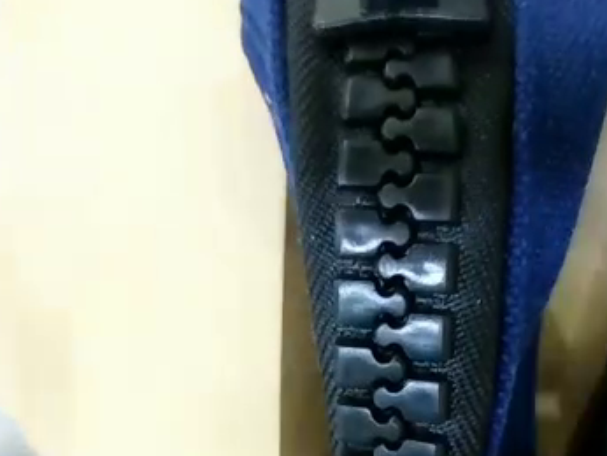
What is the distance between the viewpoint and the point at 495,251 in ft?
0.241

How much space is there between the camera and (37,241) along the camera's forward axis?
256 millimetres

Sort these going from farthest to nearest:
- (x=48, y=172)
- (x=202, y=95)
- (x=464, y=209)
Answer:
(x=48, y=172) → (x=202, y=95) → (x=464, y=209)

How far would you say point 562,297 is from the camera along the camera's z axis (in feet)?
0.728

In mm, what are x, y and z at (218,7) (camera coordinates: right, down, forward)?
(-26, -65, 183)

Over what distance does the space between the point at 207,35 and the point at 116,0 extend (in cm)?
4.7

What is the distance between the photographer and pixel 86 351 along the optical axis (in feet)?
0.797

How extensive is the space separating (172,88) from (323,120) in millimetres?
130

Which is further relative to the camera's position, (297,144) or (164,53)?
(164,53)

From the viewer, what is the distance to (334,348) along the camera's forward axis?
0.256ft

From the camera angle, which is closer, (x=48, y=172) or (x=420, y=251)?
(x=420, y=251)

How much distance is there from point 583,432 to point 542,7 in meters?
0.167

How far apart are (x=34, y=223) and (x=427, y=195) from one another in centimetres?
22.5

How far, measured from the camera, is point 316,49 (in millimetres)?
80

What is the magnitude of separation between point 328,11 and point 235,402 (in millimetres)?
155

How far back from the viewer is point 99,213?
8.93 inches

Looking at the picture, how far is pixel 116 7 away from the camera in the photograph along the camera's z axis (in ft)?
0.681

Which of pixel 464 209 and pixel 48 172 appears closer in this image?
pixel 464 209

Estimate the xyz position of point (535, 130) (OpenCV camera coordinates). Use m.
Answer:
(0.029, -0.013, 0.076)

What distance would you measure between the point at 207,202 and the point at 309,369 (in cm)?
6.2

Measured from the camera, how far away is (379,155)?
75mm

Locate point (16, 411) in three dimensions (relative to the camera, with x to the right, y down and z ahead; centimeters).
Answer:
(-14.3, 8.6, 28.5)

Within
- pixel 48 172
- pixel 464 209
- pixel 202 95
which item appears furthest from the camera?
pixel 48 172
